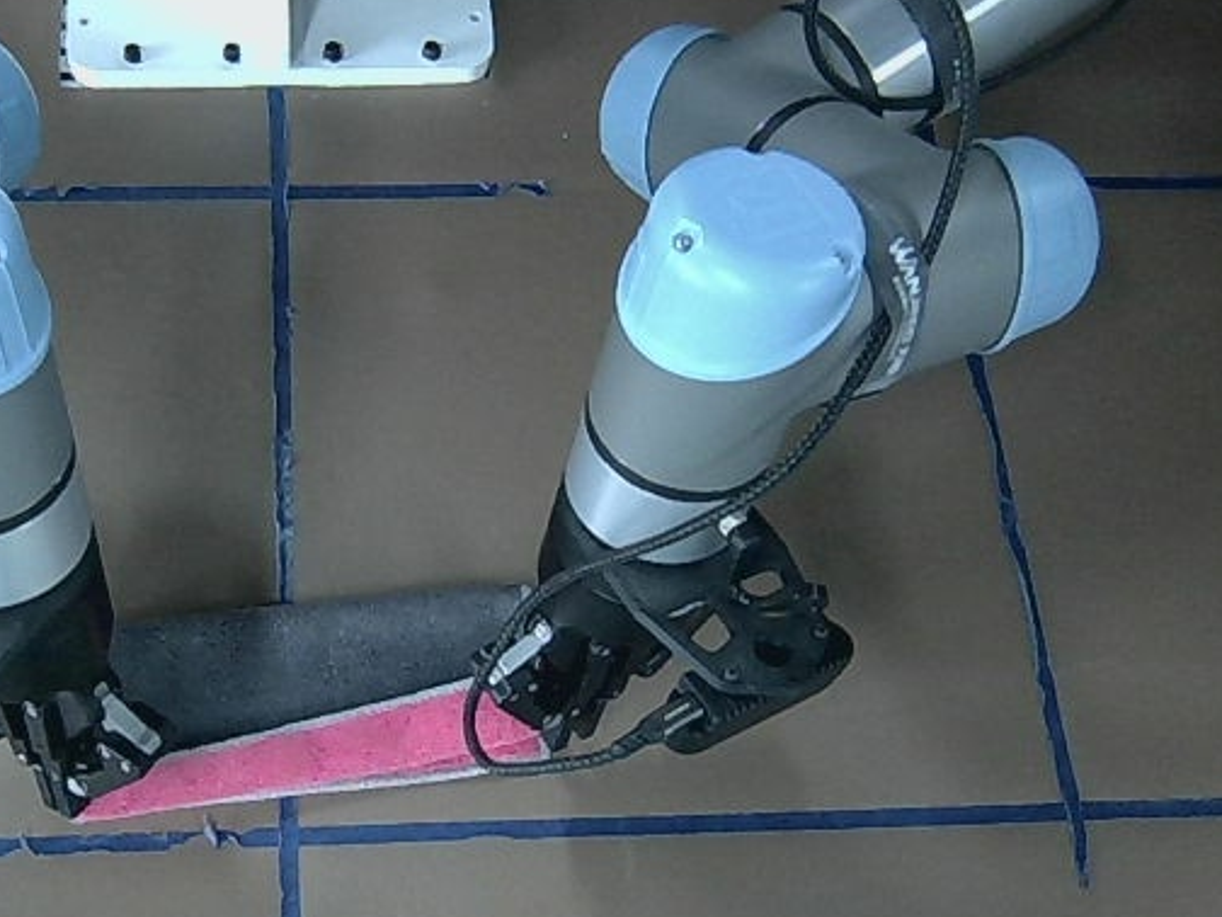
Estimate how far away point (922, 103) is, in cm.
71.9
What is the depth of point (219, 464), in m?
0.921
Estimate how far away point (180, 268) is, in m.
0.970
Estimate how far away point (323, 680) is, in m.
0.860
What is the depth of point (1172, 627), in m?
0.902
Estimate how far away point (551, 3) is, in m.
1.065
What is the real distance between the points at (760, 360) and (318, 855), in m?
0.372
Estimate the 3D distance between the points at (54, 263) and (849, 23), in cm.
47.8
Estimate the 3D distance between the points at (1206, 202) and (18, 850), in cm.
79.8
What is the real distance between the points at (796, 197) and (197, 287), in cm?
47.7
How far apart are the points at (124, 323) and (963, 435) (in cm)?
48.2
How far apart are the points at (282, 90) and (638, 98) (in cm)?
36.5
